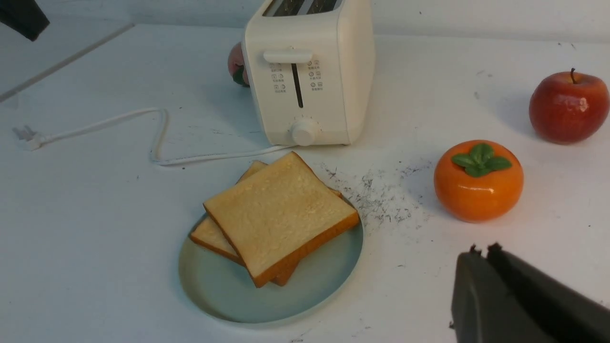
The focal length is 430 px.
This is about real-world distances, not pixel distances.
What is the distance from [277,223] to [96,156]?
381 millimetres

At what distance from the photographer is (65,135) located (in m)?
0.718

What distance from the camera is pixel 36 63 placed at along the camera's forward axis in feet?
3.377

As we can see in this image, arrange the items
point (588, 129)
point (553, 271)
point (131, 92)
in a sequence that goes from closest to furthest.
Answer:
point (553, 271) < point (588, 129) < point (131, 92)

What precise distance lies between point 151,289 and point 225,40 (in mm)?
658

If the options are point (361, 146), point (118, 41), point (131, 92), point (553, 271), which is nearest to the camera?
point (553, 271)

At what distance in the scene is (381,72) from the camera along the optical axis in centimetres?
71.0

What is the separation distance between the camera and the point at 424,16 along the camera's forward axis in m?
0.792

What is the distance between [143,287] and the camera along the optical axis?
1.428 ft

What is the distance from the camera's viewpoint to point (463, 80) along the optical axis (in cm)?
64.9

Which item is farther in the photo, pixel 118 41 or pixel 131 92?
pixel 118 41

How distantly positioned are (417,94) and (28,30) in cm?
49.4

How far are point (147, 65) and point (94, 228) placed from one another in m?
0.495

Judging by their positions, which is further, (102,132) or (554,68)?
(102,132)

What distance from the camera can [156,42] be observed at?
1009 millimetres

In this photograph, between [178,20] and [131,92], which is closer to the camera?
[131,92]

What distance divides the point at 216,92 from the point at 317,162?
0.975 feet

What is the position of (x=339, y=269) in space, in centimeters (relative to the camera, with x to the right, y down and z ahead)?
(2.4, 8.6, 41.1)

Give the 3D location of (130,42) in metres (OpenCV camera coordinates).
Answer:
(-0.441, -0.331, 1.047)

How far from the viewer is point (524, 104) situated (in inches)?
22.63

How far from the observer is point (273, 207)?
429mm

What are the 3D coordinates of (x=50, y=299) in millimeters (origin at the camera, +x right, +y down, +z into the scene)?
(-269, 123, 443)

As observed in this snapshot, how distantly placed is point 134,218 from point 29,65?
2.457 ft
